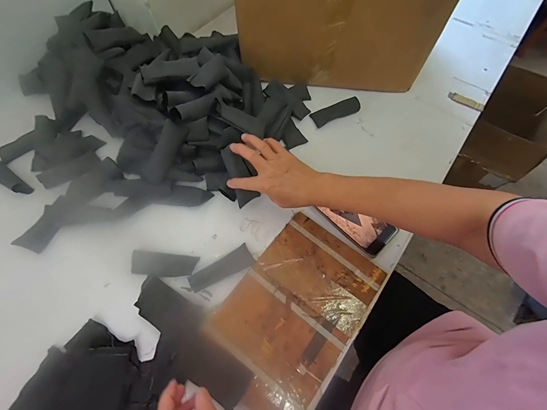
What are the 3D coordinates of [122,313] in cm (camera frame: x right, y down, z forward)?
(-23.3, 16.7, 42.2)

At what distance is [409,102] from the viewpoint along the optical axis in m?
0.608

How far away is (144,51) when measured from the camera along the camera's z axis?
0.574m

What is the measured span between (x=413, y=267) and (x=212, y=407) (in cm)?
117.1

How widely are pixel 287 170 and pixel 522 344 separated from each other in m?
0.312

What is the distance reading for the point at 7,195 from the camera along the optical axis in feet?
1.673

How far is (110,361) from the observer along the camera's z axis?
14.92 inches

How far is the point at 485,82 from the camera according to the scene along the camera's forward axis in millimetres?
716

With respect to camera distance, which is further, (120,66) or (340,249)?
(120,66)

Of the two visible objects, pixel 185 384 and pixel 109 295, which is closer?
pixel 185 384

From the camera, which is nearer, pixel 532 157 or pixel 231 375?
pixel 231 375

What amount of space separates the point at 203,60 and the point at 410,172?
1.565 ft

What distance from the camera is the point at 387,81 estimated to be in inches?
23.90

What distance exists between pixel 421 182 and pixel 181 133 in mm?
376

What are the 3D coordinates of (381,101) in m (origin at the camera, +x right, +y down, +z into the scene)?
(0.238, -0.228, 0.603)

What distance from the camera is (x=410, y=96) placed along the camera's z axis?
0.608 metres

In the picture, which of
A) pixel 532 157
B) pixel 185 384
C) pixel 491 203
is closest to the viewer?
pixel 491 203

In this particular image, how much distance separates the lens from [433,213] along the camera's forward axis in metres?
0.323

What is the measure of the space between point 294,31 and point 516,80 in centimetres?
119.7

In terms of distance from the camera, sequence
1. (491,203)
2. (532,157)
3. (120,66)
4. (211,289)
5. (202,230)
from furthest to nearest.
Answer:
(532,157)
(120,66)
(202,230)
(211,289)
(491,203)

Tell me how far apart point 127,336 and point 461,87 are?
83.7cm

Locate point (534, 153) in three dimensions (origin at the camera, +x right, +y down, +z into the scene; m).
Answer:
(0.957, -0.188, 1.001)

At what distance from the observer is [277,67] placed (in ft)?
1.972
